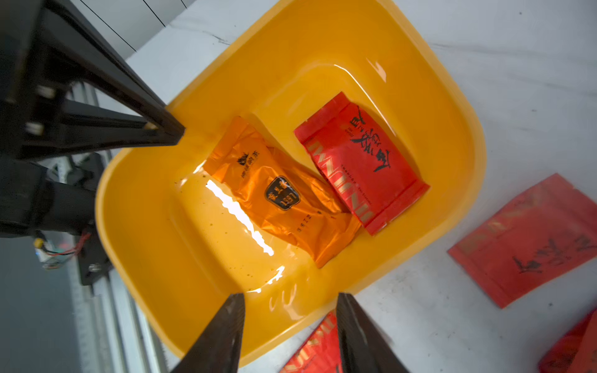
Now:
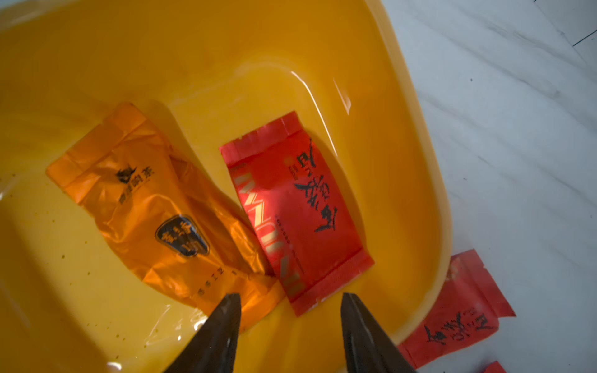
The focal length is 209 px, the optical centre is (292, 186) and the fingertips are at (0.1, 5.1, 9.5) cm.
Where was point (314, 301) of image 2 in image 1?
[383, 222]
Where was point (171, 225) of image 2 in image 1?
[273, 186]
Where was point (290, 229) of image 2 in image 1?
[354, 172]
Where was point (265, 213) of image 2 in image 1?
[333, 164]
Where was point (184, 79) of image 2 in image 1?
[264, 93]
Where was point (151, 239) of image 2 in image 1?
[263, 198]
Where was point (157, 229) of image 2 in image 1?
[265, 191]
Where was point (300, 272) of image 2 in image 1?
[368, 203]
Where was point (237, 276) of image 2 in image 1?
[321, 215]
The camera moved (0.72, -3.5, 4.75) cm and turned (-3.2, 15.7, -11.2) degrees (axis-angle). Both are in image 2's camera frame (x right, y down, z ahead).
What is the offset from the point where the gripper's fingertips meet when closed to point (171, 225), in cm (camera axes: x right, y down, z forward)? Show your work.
Same point in image 1: (273, 186)
Lens distortion: small
Without the rotation = (273, 186) rotated by (3.2, -15.7, 11.2) degrees = (214, 164)
Shift in y = 164 − 225 = -61 px
Pixels from centre = 164 − 186 = -22 px
Depth = (focal length × move down − pixels from centre × move ahead) / shift = (209 × (-3.5) − (-22) × 4.75) / (-61) = (-731.5 − (-104.5)) / (-61) = -627 / (-61) = 10.3 cm
Right of the camera = (x − centre x) × depth / focal length = (171 − 292) × 10.3 / 209 = -6.0 cm
Down from the camera = (y − centre y) × depth / focal length = (225 − 186) × 10.3 / 209 = 1.9 cm
Offset = (right, down, depth) − fingertips = (-6.0, 1.9, 10.3) − (0.1, 5.1, 9.5) = (-6.1, -3.2, 0.8) cm
Between the fingers? no
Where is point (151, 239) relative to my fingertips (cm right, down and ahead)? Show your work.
Same point in image 1: (263, 198)
Lens distortion: small
Without the rotation = (263, 198) rotated by (3.2, -15.7, 11.2) degrees = (200, 175)
Shift in y = 175 − 239 = -64 px
Pixels from centre = 175 − 186 = -11 px
Depth = (focal length × move down − pixels from centre × move ahead) / shift = (209 × (-3.5) − (-11) × 4.75) / (-64) = (-731.5 − (-52.25)) / (-64) = -679.25 / (-64) = 10.6 cm
Right of the camera ≈ -7.2 cm
Down from the camera ≈ 2.5 cm
Offset = (right, down, depth) − fingertips = (-7.2, 2.5, 10.6) − (0.1, 5.1, 9.5) = (-7.3, -2.6, 1.1) cm
Between the fingers? no
